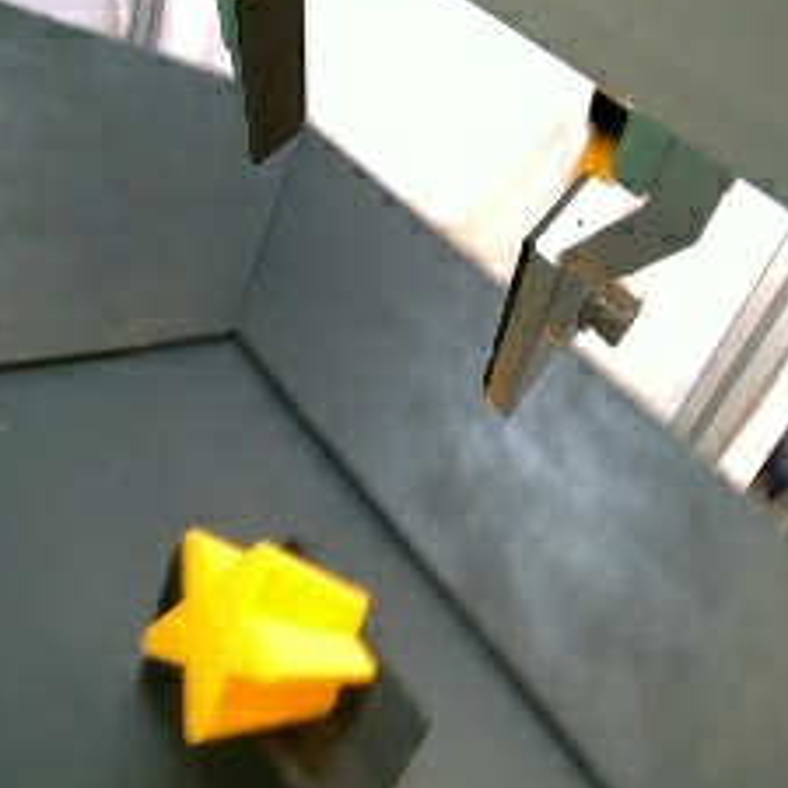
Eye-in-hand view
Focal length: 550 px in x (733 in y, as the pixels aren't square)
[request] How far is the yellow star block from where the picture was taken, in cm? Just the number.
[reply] 19
